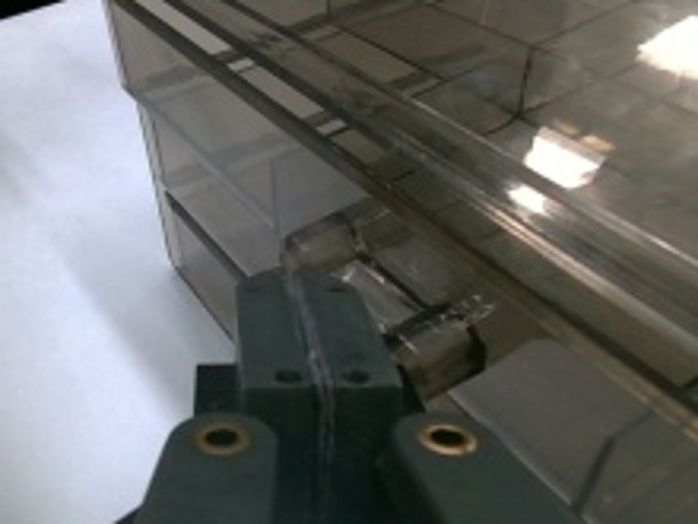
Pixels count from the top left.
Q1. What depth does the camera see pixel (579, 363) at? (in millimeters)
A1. Roughly 74 mm.

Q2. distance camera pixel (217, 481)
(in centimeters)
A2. 6.1 cm or so.

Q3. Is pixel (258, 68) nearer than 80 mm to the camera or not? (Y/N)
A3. N

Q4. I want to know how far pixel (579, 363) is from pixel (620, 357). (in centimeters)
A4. It comes to 0.5 cm.

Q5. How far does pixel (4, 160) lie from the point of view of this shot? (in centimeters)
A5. Roughly 28.8 cm from the viewpoint.

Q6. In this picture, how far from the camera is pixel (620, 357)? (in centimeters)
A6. 6.9 cm or so.

